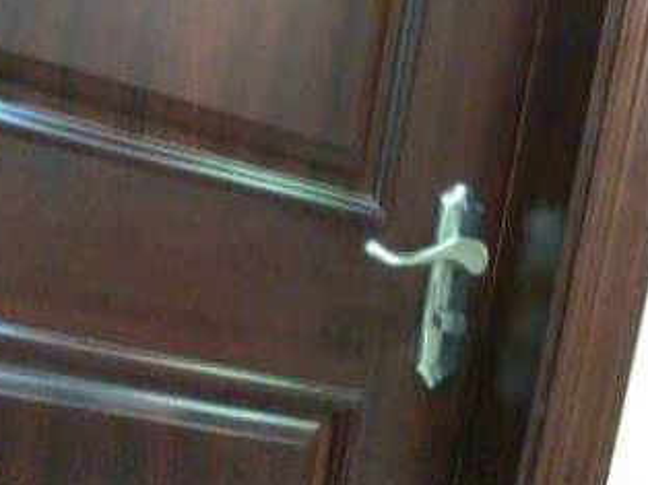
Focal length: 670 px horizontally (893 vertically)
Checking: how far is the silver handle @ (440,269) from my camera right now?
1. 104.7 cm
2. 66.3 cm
2
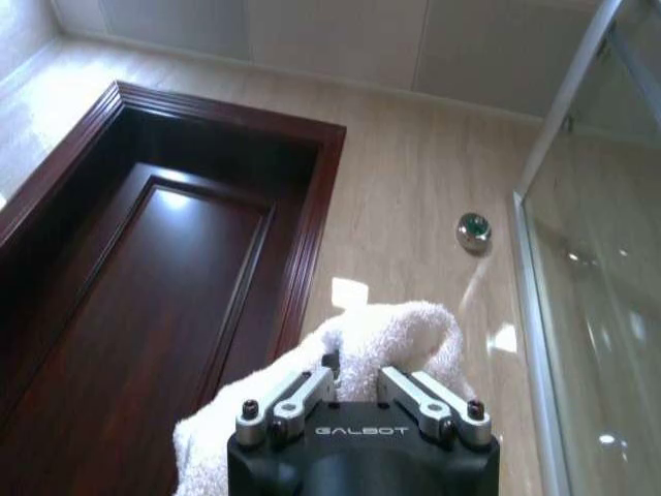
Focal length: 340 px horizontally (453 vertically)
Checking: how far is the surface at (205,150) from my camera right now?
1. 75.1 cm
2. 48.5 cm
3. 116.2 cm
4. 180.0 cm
3
